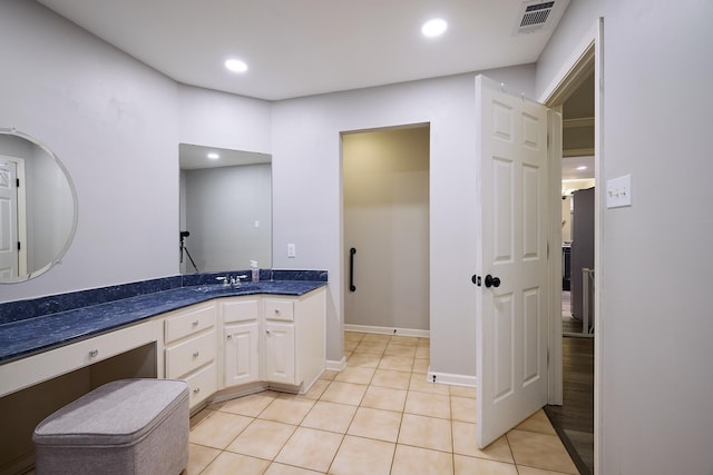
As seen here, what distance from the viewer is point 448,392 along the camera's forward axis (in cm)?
242

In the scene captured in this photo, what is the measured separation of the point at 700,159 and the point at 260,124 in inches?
117

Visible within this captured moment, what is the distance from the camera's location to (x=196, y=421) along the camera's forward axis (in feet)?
6.65

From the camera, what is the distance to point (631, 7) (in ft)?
3.71

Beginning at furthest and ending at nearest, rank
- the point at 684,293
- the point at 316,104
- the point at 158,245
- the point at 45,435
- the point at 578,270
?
the point at 578,270 → the point at 316,104 → the point at 158,245 → the point at 45,435 → the point at 684,293

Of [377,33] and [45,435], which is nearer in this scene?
[45,435]

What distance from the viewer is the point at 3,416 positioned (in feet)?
4.95

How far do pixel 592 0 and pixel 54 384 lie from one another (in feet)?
11.7

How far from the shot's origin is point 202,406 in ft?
7.11

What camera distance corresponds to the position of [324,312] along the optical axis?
2773 millimetres

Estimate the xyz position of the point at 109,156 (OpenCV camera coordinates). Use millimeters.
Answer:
(-1727, -569, 2055)

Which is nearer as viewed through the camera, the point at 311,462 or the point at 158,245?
the point at 311,462

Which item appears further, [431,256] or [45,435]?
[431,256]

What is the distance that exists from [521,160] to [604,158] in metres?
0.60

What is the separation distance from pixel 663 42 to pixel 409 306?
314 cm

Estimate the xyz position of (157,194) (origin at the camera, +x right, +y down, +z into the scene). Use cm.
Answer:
(-163, -36, 240)

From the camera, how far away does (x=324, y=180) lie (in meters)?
2.83

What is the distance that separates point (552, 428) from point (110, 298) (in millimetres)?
3095

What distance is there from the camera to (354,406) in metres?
2.20

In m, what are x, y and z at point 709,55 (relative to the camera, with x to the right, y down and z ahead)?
(0.97, -0.50, 0.81)

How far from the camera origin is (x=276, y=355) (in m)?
2.33

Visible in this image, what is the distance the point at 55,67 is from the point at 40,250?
3.61ft

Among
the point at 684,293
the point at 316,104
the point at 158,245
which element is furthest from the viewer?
the point at 316,104
